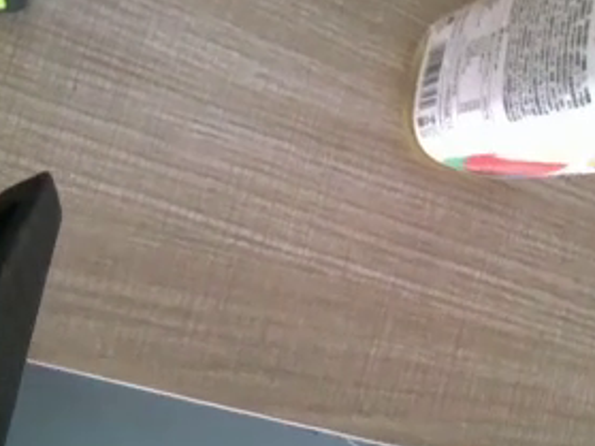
Operator: How far is the spot at 500,135 from the spot at 536,71? In cm, please. A rough figure will do. Number only.
Robot: 3
Operator: Say the depth of the spot at 408,122. In cm, please. A rough figure will do. Number only.
Robot: 29
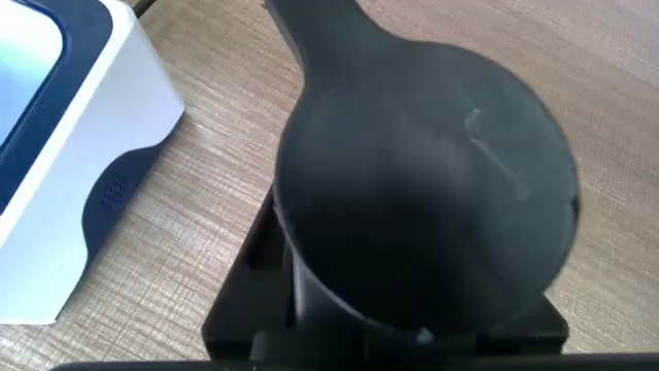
Operator: How far is the spot at 40,222 from the spot at 87,59? In cm, please. A rough figure will do. Number only.
Robot: 5
Operator: Say the depth of the spot at 227,73. In cm, please. A rough figure will do. Number only.
Robot: 18
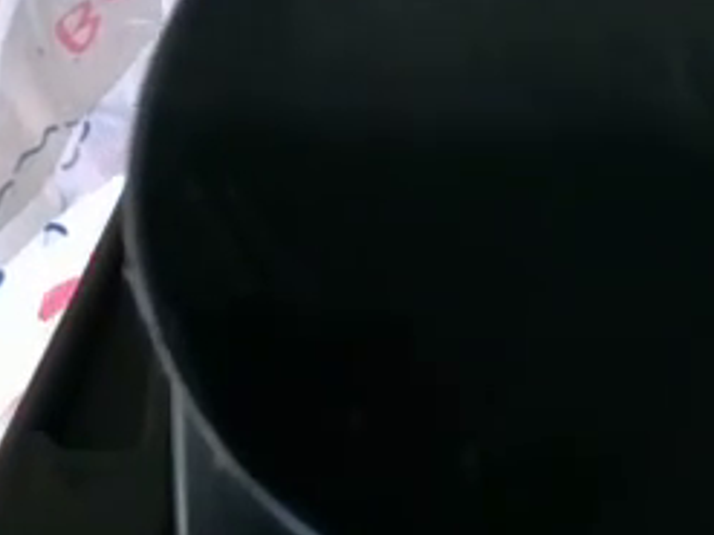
Operator: How far is the spot at 36,131 from the spot at 33,10? In cm, please. A rough figure will do. Number only.
Robot: 4
Operator: Say the depth of the spot at 73,146. In cm, please. A rough figure will do. Number only.
Robot: 27
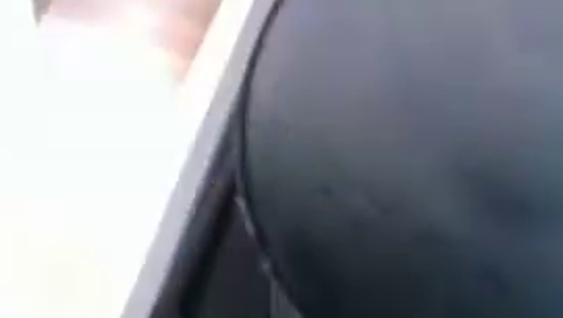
Operator: How far is the spot at 140,283 from the spot at 123,96? In cm, please. A rough figure will do. Number only.
Robot: 35
Operator: Say the depth of the spot at 13,177. In cm, please. A rough figure will do. Number only.
Robot: 74
